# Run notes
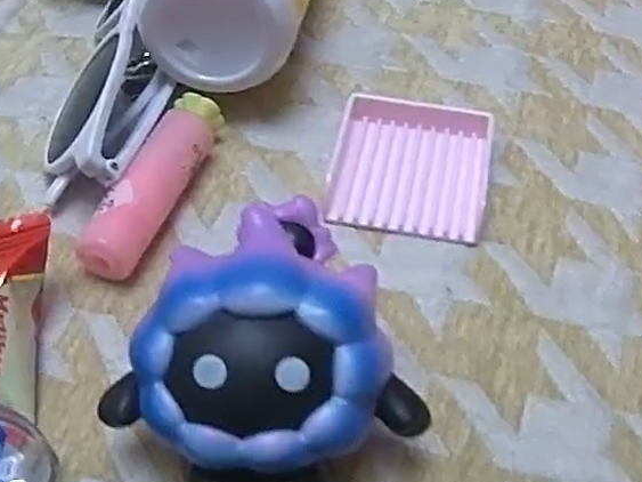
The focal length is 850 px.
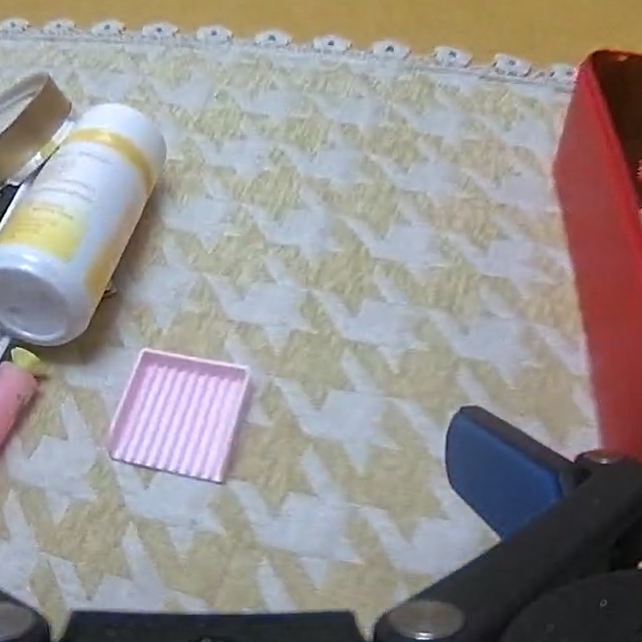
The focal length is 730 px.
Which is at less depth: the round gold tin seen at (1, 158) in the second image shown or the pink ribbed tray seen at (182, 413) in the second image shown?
the pink ribbed tray
